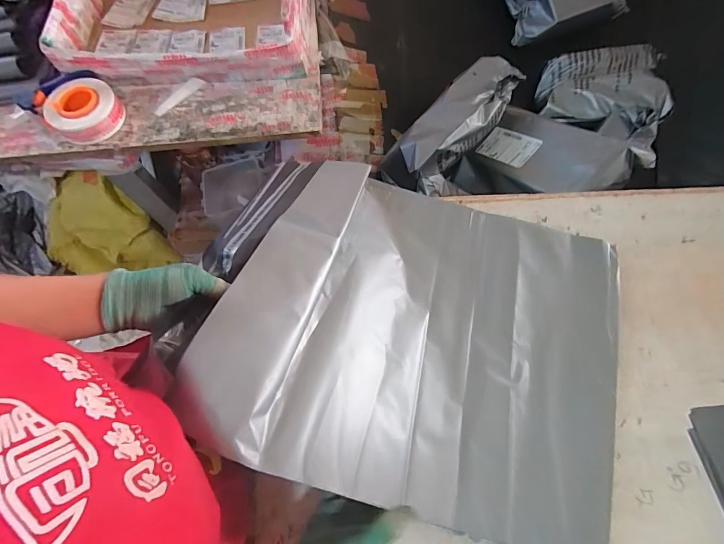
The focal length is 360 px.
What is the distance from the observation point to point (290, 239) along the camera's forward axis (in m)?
0.485

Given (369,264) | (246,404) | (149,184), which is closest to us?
(246,404)

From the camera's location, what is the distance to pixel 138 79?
75.6 cm

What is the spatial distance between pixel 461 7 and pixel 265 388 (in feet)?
2.944

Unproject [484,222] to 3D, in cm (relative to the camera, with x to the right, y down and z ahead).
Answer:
(20.7, -8.4, 61.4)

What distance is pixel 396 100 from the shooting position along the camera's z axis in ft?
2.911

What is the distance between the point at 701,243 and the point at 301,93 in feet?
2.579

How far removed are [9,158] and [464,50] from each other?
1006mm

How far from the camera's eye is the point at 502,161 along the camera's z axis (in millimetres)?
824

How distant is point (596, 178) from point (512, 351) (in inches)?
15.91

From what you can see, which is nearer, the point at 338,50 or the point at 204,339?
the point at 204,339

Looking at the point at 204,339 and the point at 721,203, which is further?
the point at 721,203

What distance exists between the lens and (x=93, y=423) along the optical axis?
0.249 meters

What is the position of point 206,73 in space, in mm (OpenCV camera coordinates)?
(-311, -397, 727)

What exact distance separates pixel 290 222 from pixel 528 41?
2.692 feet

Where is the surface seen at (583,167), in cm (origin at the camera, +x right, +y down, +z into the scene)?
(42.6, -20.1, 70.2)

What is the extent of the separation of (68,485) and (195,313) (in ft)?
0.729

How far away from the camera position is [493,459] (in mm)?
472

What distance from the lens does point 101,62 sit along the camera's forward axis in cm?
69.8

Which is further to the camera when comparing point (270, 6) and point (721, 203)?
point (270, 6)

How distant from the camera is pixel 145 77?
749mm

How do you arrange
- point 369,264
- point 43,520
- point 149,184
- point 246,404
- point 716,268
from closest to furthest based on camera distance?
point 43,520 → point 246,404 → point 369,264 → point 716,268 → point 149,184

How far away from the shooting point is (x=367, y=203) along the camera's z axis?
59.8 centimetres
